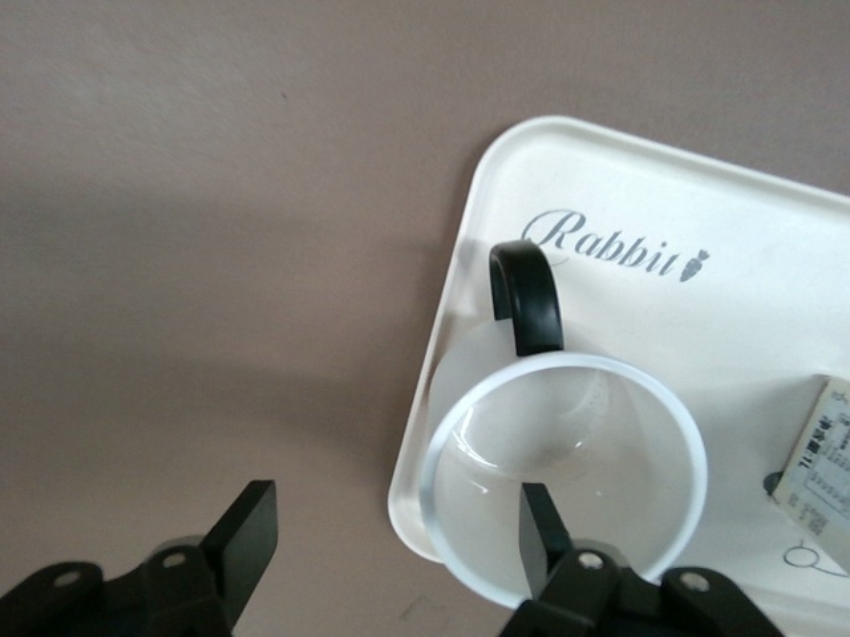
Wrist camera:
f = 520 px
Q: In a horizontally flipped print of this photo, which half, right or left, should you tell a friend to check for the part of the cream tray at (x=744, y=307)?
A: left
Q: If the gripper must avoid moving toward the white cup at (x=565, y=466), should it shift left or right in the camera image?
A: left
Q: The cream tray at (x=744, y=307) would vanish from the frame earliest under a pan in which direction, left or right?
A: left
